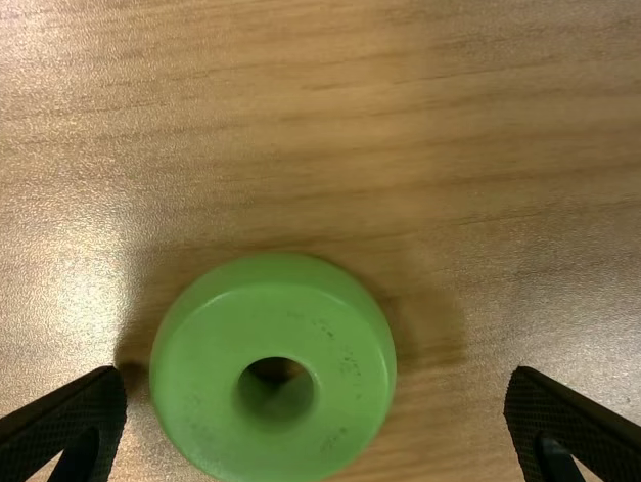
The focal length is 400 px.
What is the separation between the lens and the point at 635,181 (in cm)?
10.0

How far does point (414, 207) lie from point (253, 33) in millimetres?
53

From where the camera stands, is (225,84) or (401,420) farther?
(401,420)

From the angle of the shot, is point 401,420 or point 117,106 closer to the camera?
point 117,106

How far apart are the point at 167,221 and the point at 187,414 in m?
0.04

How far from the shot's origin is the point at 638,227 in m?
0.10

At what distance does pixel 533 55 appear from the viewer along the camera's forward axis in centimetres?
9.1

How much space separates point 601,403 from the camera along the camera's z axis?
0.373ft

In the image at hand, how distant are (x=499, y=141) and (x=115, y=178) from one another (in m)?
0.09

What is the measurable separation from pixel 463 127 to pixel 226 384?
7.7cm

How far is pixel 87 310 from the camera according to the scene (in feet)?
0.31

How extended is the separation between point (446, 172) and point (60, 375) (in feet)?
0.35

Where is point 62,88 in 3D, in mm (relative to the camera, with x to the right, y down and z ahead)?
(-55, -32, 82)

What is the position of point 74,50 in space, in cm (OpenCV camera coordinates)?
(-5.1, -4.0, 8.1)

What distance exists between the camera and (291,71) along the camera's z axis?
86 millimetres

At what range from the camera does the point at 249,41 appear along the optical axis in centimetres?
8.4

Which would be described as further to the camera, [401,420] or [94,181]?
[401,420]

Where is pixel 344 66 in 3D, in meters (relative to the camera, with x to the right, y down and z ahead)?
(0.005, -0.038, 0.087)

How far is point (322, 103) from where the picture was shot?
8.8 cm

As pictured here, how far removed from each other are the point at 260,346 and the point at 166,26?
0.226 ft

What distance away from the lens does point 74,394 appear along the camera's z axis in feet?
0.25
